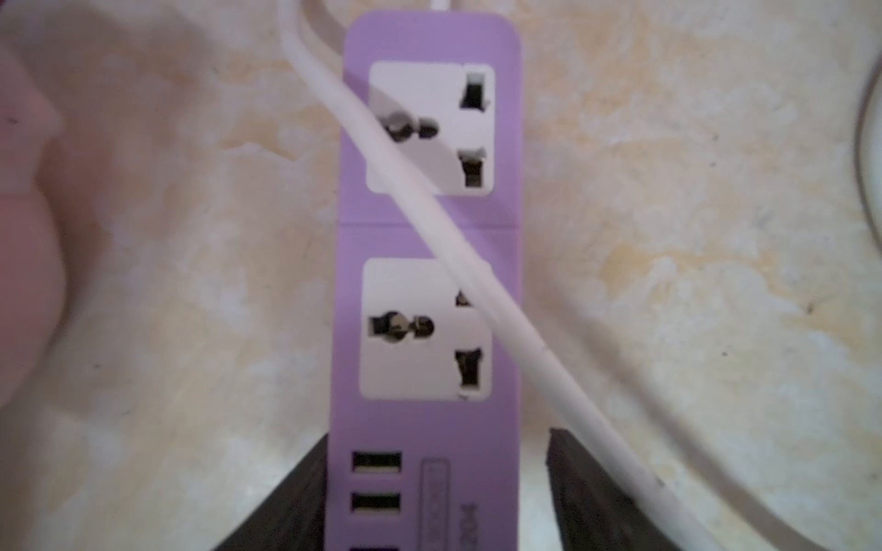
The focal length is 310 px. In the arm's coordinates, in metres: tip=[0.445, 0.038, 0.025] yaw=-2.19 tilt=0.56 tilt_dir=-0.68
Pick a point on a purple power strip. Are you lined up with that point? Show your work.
Purple power strip: pixel (448, 490)
Going straight down, the gripper lands at: (446, 447)
Gap right in the image: about -0.001 m
Gap up in the image: about 0.001 m
Image right, in the arm's axes = (cos(yaw), sin(yaw)) = (cos(-2.19), sin(-2.19)) = (-0.580, -0.814)
Image up, in the arm's axes = (-sin(yaw), cos(yaw)) = (0.814, -0.580)
Move = gap right * image right + gap up * image up = -0.001 * (-0.580, -0.814) + 0.001 * (0.814, -0.580) = (0.001, 0.000) m
Target = tip + move = (0.445, 0.038) + (0.001, 0.000) = (0.446, 0.038) m
Length of the move = sqrt(0.001^2 + 0.000^2) = 0.001 m
Lined up (within 0.02 m)? 0.001 < 0.02, so yes
